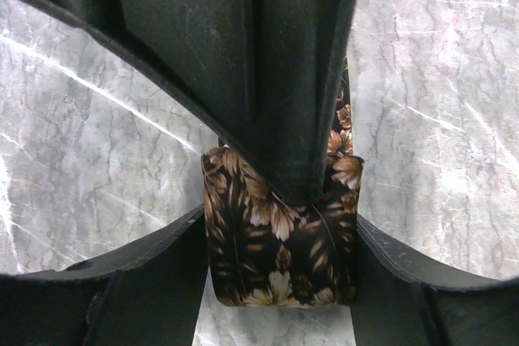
Input: the fabric at 280,245 less than 4.1 in from the end effector fingertips
True or false?
Output: true
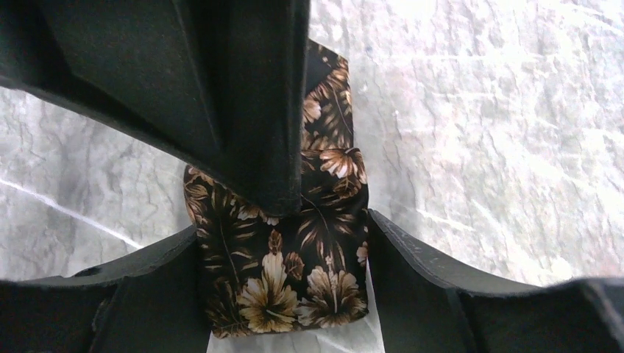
Input: the fabric at 282,266 less than 0.9 in from the end effector fingertips
True or false?
Output: false
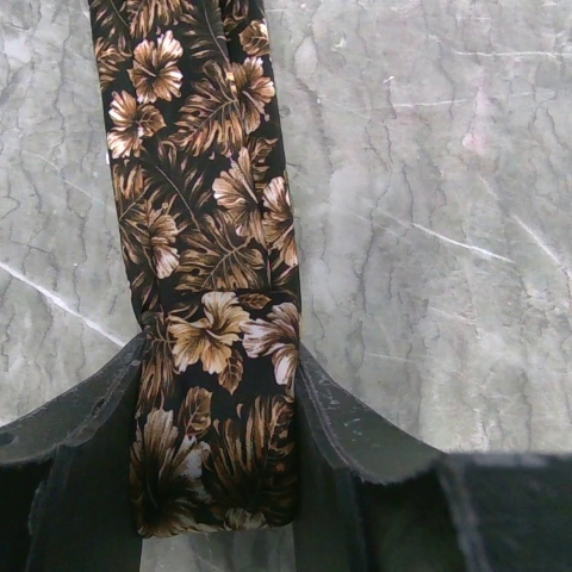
Input: the fabric at 179,48 less than 6 in from the end effector fingertips
True or false?
Output: true
